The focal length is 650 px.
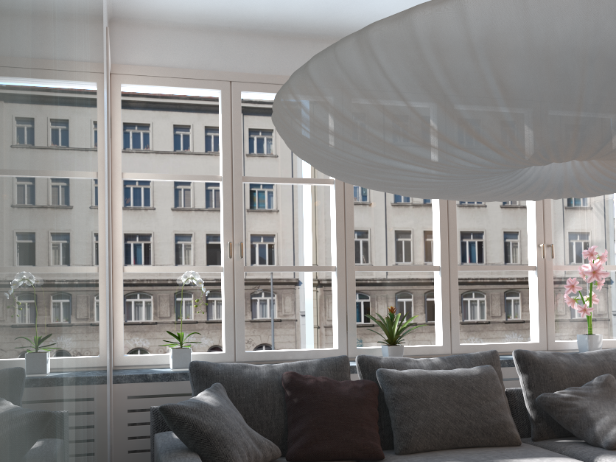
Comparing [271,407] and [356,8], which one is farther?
[356,8]

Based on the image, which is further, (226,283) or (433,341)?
(433,341)

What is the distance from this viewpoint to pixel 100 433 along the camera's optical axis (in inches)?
75.6

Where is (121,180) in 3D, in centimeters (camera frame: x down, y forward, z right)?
(-28, 367, -105)

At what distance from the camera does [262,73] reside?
157 inches

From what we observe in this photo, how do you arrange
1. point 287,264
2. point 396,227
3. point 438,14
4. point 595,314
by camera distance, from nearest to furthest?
1. point 438,14
2. point 595,314
3. point 396,227
4. point 287,264

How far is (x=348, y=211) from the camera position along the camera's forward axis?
402 cm

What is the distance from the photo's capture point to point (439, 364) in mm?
3433

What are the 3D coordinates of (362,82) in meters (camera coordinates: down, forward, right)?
(-0.28, 1.28, 0.10)

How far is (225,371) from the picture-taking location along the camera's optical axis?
10.2ft

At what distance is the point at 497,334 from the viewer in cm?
5054

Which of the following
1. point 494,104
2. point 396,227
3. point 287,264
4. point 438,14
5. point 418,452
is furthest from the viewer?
point 287,264

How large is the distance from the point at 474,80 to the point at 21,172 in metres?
0.87

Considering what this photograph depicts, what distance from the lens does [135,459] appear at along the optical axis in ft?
10.5

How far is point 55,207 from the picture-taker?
2.50 ft

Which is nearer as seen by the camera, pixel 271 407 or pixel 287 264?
pixel 271 407

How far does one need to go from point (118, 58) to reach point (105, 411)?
219cm

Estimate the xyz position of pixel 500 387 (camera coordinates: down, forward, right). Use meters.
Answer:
(0.80, 3.31, 0.98)

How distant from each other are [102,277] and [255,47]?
2.19m

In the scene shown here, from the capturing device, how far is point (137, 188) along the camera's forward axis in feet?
196

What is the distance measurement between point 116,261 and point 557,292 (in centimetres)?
5049

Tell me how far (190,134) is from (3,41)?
200 ft

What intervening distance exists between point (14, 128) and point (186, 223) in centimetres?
5995
